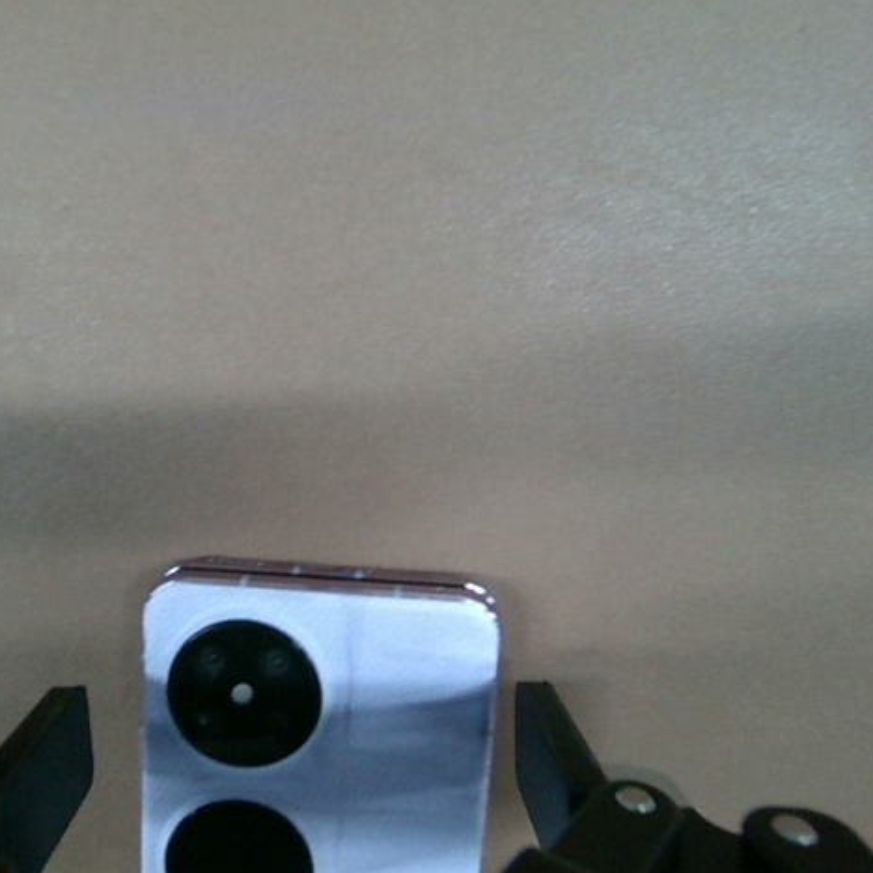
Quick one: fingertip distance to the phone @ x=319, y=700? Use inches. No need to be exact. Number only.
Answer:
1
